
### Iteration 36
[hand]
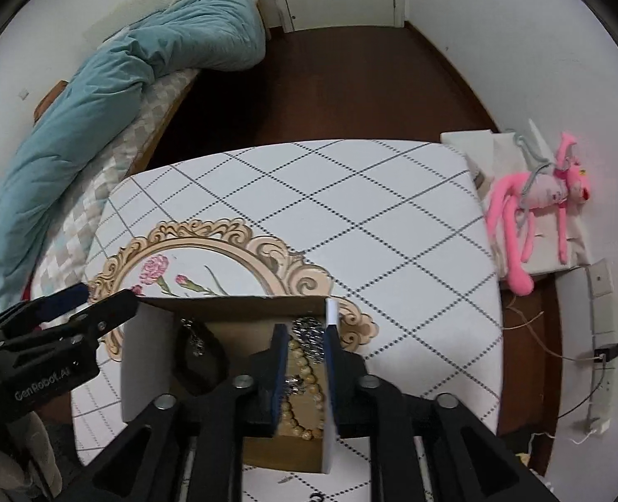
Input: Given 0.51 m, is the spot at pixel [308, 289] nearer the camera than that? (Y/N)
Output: Y

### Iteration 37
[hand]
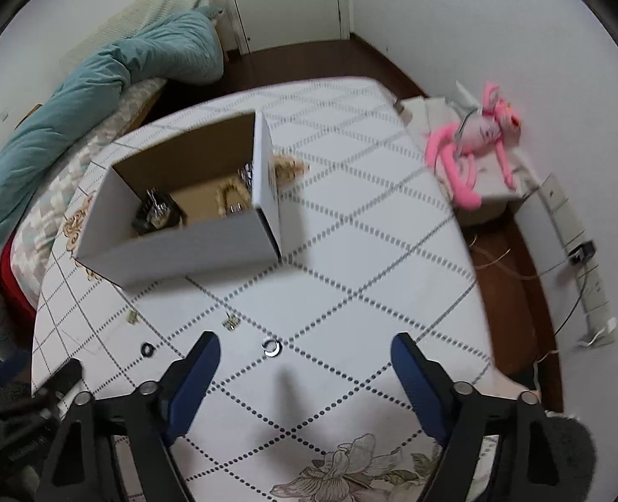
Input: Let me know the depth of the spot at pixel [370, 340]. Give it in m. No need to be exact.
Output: 0.17 m

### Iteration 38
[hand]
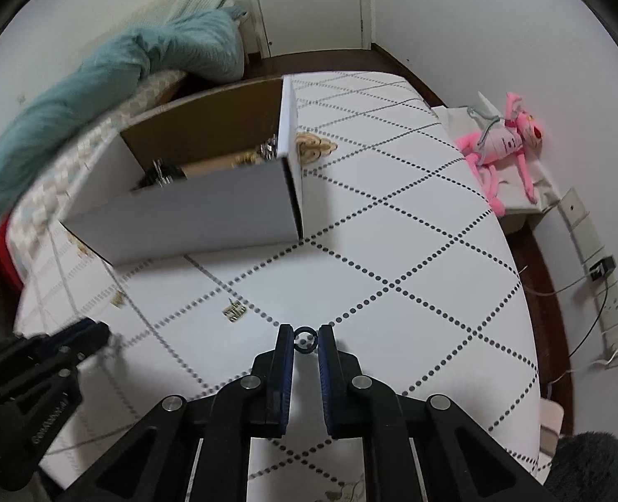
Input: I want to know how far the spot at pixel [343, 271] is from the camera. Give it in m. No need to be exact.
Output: 0.16 m

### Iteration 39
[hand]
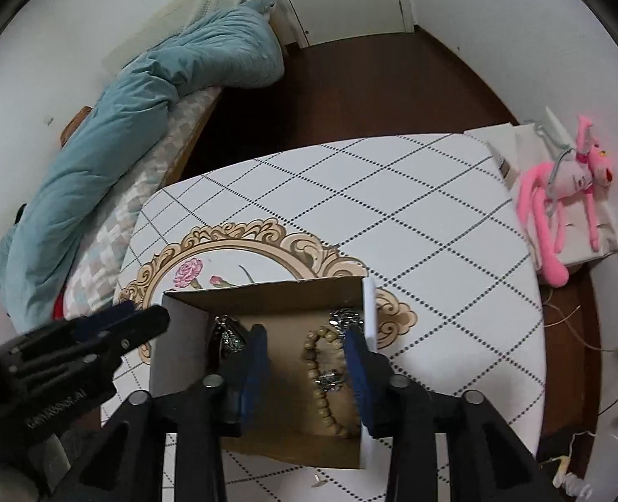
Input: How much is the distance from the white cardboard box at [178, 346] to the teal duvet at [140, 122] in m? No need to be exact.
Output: 0.49 m
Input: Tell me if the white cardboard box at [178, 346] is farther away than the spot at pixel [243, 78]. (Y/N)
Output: N
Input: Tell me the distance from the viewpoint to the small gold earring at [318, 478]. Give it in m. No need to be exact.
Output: 0.16 m
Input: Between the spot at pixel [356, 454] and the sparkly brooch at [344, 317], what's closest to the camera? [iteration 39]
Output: the spot at pixel [356, 454]
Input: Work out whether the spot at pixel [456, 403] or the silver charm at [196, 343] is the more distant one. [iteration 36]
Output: the silver charm at [196, 343]

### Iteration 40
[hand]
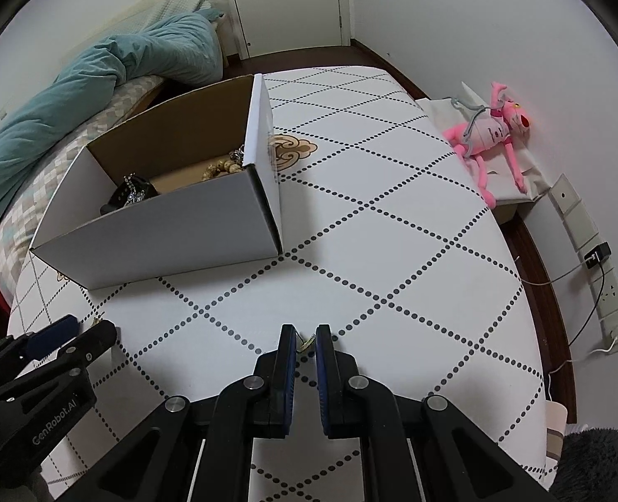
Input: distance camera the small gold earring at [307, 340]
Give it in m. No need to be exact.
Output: 0.13 m
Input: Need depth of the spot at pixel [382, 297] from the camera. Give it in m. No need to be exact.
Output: 0.14 m

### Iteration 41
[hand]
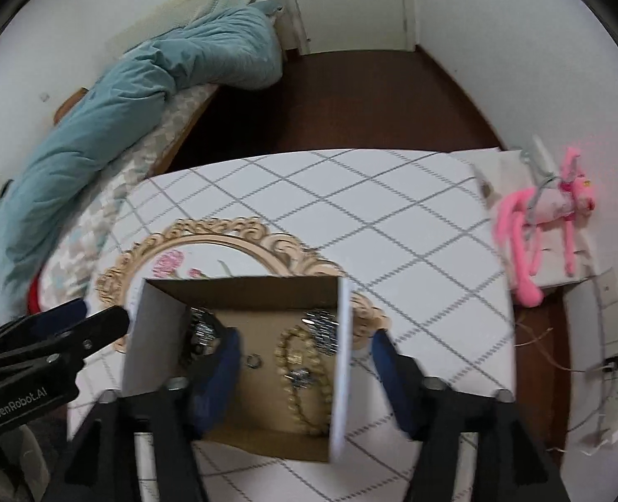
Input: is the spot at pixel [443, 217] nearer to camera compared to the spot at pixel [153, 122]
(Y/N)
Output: Y
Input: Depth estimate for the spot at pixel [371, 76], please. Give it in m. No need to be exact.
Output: 1.28 m
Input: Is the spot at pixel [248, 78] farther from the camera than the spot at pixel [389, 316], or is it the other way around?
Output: the spot at pixel [248, 78]
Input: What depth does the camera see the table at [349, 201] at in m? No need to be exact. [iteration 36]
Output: 0.26 m
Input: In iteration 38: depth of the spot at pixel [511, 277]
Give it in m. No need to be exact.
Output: 0.14 m
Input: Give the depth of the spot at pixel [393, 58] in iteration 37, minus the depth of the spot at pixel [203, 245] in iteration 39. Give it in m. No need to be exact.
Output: 0.82 m
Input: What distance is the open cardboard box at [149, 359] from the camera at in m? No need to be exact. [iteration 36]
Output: 0.19 m
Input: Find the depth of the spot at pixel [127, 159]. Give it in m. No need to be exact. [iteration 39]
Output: 0.43 m
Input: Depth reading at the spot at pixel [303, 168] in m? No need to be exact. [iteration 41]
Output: 0.32 m
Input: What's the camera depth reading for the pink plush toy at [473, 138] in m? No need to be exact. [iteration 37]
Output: 0.55 m
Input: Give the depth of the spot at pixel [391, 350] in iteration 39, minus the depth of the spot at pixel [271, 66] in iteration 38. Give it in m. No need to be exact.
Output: -1.35 m
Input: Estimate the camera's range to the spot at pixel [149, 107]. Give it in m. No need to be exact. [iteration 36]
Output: 0.47 m
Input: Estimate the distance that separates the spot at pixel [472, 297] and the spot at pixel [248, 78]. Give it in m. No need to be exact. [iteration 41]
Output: 1.00 m
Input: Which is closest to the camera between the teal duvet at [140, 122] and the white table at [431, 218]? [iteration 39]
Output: the white table
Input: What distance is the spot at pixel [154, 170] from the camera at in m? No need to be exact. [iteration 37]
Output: 0.23 m
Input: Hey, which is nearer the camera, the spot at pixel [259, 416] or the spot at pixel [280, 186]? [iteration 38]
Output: the spot at pixel [259, 416]
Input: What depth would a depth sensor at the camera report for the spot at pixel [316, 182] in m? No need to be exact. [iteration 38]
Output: 0.20 m
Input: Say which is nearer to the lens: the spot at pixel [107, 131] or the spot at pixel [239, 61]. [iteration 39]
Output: the spot at pixel [107, 131]
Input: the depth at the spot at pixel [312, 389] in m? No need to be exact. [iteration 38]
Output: 0.12 m
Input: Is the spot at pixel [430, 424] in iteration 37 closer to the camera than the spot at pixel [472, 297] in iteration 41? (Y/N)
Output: Y
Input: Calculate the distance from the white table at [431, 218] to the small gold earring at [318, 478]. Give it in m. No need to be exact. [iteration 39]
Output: 0.27 m
